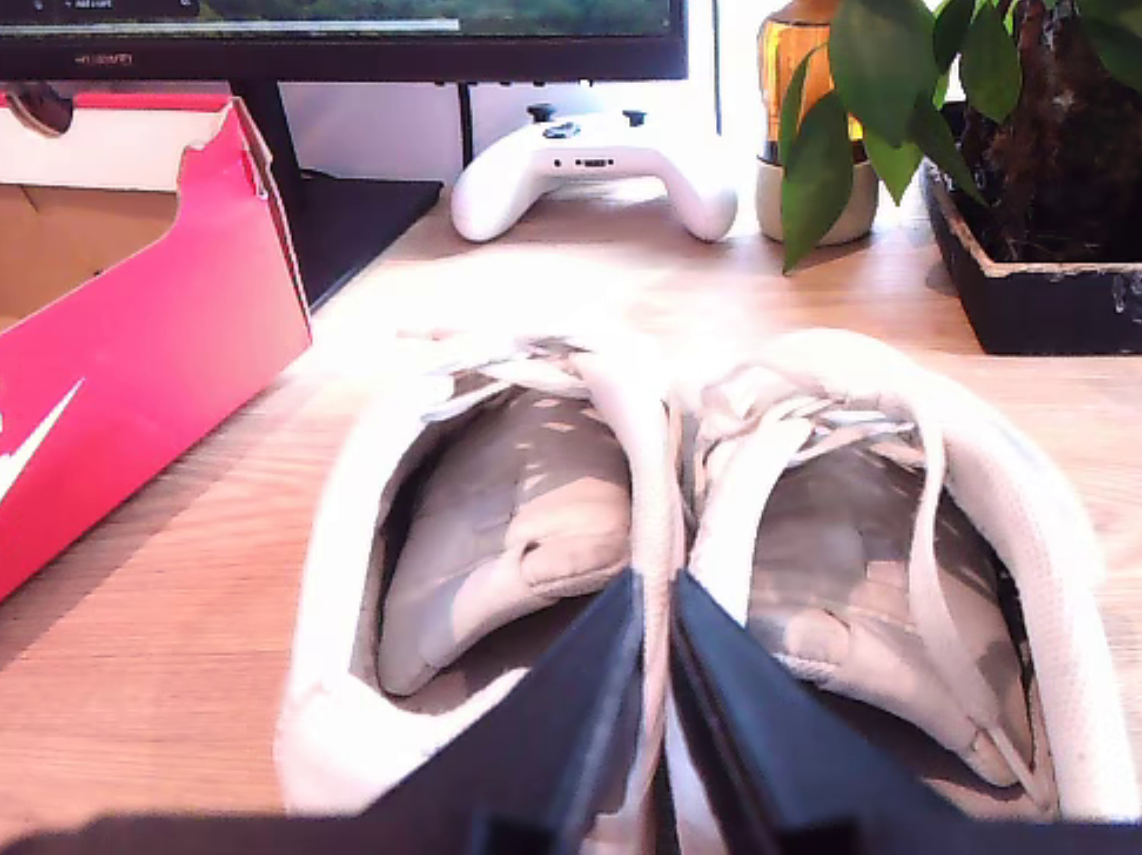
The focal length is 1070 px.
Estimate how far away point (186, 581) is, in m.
0.350
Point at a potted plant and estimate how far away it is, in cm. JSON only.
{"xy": [1096, 231], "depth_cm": 47.8}
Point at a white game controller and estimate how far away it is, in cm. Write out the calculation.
Position in the image: (562, 149)
Endpoints: (461, 173), (731, 173)
Size in pixels = 731 − 461 = 270 px
True size ≈ 14.3 cm
Depth = focal length × true size / size in pixels = 1070 × 14.3 / 270 = 56.7 cm
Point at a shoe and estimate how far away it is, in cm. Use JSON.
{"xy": [891, 536], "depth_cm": 24.3}
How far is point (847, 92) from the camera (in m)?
0.408
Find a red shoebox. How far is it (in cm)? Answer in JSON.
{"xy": [88, 287], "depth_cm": 34.8}
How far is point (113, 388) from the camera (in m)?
0.364
